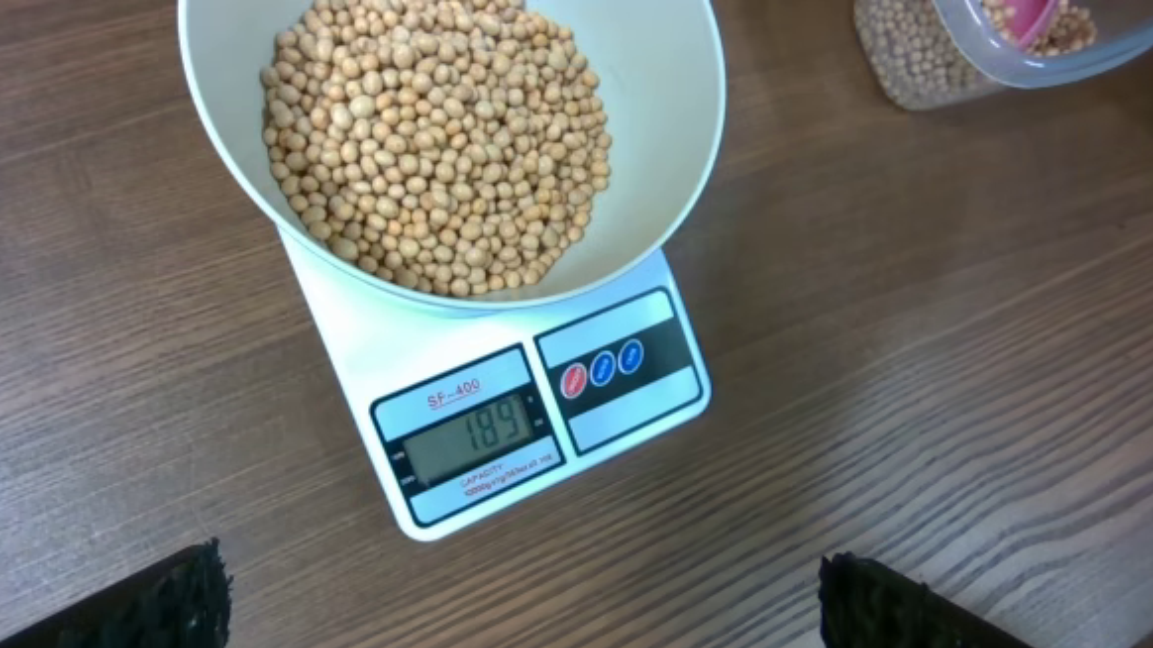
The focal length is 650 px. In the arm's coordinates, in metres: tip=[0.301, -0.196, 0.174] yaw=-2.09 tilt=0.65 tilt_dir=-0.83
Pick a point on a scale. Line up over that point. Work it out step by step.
Scale: pixel (506, 397)
Going straight down, the gripper lands at: (441, 506)
Offset right in the image ≈ 0.025 m
Offset up in the image ≈ 0.044 m
Image right, in the arm's axes = (cos(yaw), sin(yaw)) = (cos(-2.09), sin(-2.09)) = (-0.496, -0.868)
Image up, in the arm's axes = (-sin(yaw), cos(yaw)) = (0.868, -0.496)
Move = offset right × image right + offset up × image up = 0.025 × (-0.496, -0.868) + 0.044 × (0.868, -0.496) = (0.026, -0.044) m
New position = tip + move = (0.301, -0.196) + (0.026, -0.044) = (0.327, -0.240) m
Distance to move = √(0.026² + (-0.044)²) = 0.051 m
Lined up before the move (within 0.02 m)? 0.051 ≥ 0.02, so no
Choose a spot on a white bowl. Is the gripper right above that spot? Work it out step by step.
White bowl: pixel (646, 40)
Going straight down, the gripper lands at: (441, 506)
Offset right in the image ≈ 0.066 m
Offset up in the image ≈ 0.175 m
Image right, in the arm's axes = (cos(yaw), sin(yaw)) = (cos(-2.09), sin(-2.09)) = (-0.496, -0.868)
Image up, in the arm's axes = (-sin(yaw), cos(yaw)) = (0.868, -0.496)
Move = offset right × image right + offset up × image up = 0.066 × (-0.496, -0.868) + 0.175 × (0.868, -0.496) = (0.119, -0.144) m
New position = tip + move = (0.301, -0.196) + (0.119, -0.144) = (0.420, -0.340) m
Distance to move = √(0.119² + (-0.144)²) = 0.187 m
Lined up (within 0.02 m)? 0.187 ≥ 0.02, so no
